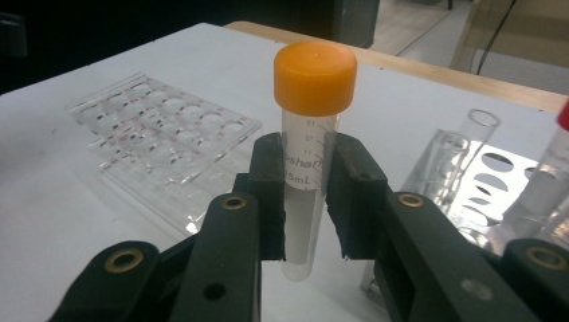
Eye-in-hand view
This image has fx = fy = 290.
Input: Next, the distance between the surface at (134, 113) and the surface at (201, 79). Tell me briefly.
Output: Estimated: 20.7 centimeters.
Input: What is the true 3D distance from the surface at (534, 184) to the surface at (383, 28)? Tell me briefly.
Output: They're about 267.7 centimeters apart.
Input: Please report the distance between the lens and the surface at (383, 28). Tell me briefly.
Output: 246.4 centimeters from the camera.
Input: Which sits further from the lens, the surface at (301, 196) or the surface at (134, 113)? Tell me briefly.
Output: The more distant is the surface at (134, 113).
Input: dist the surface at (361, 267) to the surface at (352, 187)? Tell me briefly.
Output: About 15.6 centimeters apart.
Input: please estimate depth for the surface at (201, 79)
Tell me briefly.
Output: Roughly 43.0 centimeters from the viewpoint.
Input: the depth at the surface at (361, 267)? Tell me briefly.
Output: Somewhere near 20.9 centimeters.
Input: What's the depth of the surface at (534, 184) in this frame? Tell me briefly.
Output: Its depth is about 14.5 centimeters.
